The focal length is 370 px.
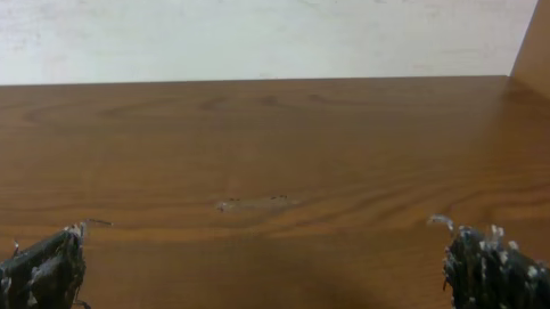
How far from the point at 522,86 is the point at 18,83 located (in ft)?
2.82

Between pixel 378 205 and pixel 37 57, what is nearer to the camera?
pixel 378 205

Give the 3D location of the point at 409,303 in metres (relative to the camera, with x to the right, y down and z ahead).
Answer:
(0.100, 0.112, 0.288)

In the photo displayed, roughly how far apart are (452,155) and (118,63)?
505 mm

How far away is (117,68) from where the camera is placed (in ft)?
1.90

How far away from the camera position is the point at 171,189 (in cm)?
38.0

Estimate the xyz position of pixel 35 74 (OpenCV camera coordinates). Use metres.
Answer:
(-0.384, -0.128, 0.564)

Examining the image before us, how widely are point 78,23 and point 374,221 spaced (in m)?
0.50

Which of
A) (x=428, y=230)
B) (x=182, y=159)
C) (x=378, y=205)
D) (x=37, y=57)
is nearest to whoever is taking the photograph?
(x=428, y=230)

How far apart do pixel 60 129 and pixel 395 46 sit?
54.1cm

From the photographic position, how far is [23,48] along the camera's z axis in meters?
0.54

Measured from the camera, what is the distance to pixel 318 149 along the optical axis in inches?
18.09

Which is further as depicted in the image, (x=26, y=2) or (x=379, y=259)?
(x=26, y=2)

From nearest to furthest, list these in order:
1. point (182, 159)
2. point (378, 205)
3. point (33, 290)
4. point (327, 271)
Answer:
point (33, 290)
point (327, 271)
point (378, 205)
point (182, 159)

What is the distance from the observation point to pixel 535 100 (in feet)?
2.03

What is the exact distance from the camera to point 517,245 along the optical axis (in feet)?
1.13

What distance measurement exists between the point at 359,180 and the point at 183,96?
0.30 m

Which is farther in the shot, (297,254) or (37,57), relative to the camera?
(37,57)

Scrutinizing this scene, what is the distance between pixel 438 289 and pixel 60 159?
405 millimetres

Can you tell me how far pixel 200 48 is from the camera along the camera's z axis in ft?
1.92

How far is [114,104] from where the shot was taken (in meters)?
0.53

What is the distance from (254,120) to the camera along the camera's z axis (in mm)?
512

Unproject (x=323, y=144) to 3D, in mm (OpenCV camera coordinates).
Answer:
(61, -13, 471)
